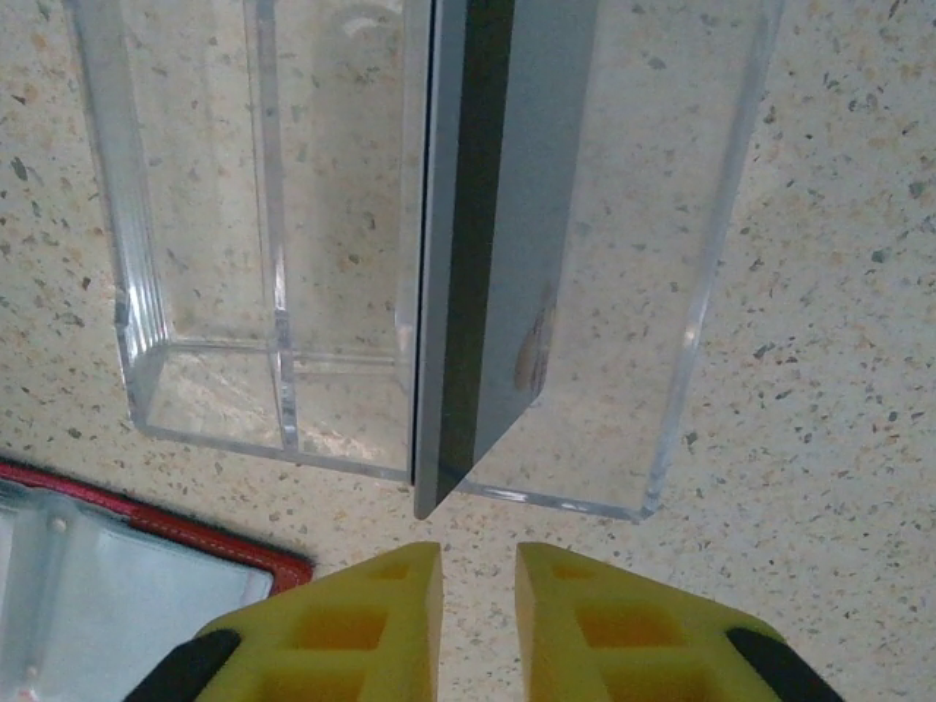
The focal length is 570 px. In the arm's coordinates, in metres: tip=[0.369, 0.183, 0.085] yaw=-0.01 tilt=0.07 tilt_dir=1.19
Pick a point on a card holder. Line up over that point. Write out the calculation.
Card holder: pixel (88, 571)
Going straight down, the gripper lands at: (469, 382)
Offset right in the picture: about -0.120 m
Offset up in the picture: about -0.061 m
Picture right, in the arm's axes = (cos(yaw), sin(yaw)) = (cos(-0.01), sin(-0.01)) = (1.000, -0.010)
Picture up, in the arm's axes = (-sin(yaw), cos(yaw)) = (0.010, 1.000)
Move = offset right * picture right + offset up * picture up = -0.120 * (1.000, -0.010) + (-0.061) * (0.010, 1.000) = (-0.121, -0.060) m
New position = tip + move = (0.369, 0.183) + (-0.121, -0.060) = (0.248, 0.123) m
Length of the move = sqrt((-0.121)^2 + (-0.060)^2) = 0.135 m
Already lined up (within 0.02 m)? 0.135 >= 0.02, so no
